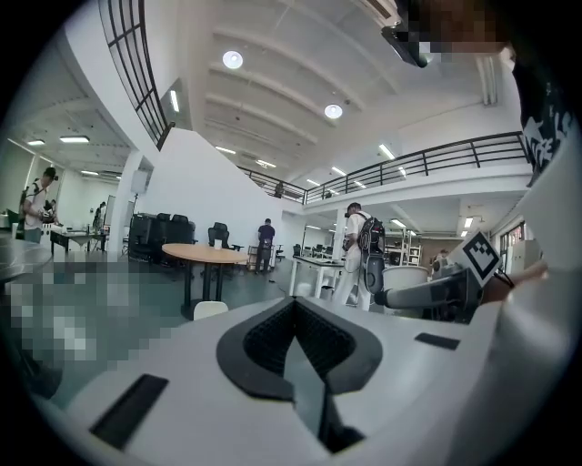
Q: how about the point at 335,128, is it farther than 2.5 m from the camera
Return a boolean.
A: True
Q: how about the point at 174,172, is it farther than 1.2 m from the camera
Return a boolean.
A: True
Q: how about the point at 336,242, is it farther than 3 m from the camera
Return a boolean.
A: True
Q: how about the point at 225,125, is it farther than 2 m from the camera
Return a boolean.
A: True
